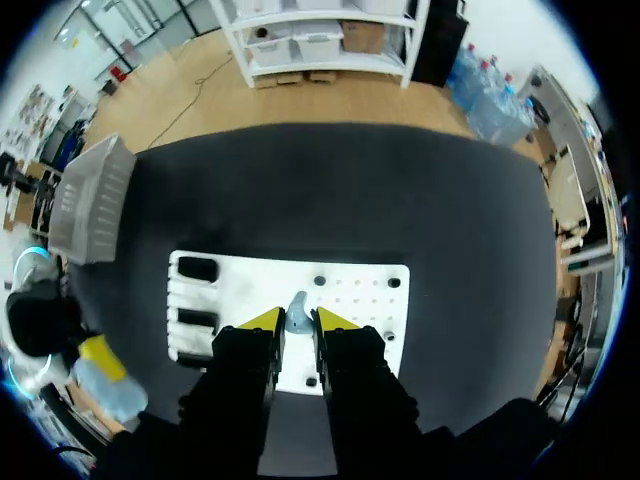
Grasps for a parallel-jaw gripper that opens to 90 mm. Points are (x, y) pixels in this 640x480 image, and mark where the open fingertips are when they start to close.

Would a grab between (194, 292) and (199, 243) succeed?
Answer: Yes

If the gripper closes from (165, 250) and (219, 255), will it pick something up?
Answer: No

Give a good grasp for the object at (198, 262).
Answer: [[201, 288], [205, 249]]

